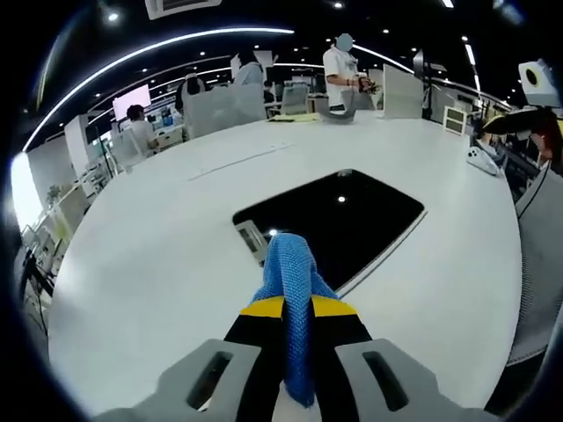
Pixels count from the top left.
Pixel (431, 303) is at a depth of 12 centimetres.
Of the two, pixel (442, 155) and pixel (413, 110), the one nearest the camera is pixel (442, 155).
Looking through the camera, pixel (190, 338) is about 11 centimetres away.
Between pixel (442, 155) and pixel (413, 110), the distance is 104 centimetres.
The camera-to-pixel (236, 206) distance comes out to 26 centimetres.
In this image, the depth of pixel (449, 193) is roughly 25 centimetres.
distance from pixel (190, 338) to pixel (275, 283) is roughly 9 centimetres
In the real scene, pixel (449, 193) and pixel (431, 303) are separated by 24 centimetres, point to point.
